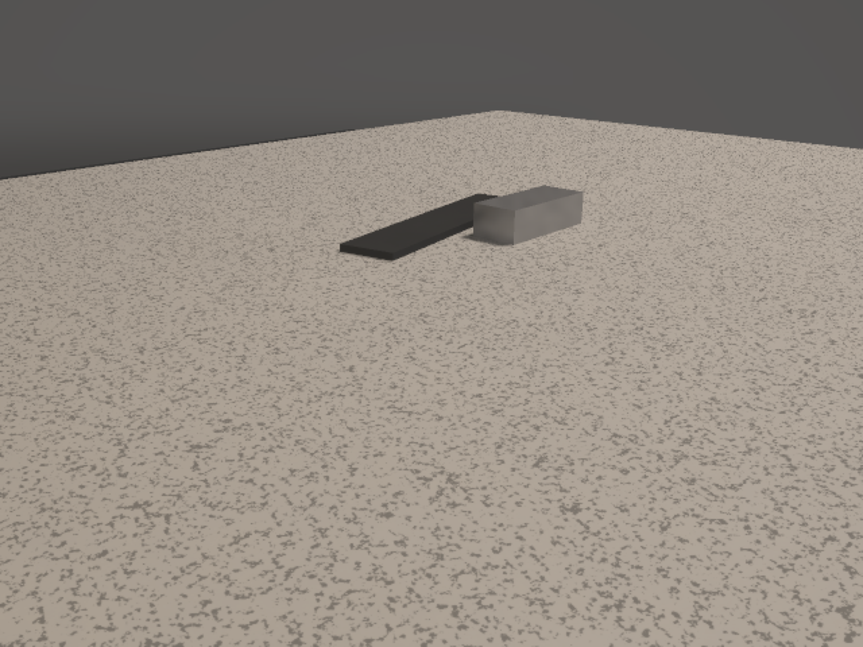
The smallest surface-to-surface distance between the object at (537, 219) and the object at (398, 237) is 9 mm.
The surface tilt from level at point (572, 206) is 90°.
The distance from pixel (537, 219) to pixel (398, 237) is 69 mm.
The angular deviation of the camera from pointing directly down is 70°.
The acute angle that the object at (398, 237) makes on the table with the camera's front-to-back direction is 30°.
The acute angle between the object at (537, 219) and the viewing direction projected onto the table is 40°.
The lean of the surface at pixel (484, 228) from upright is 0°.
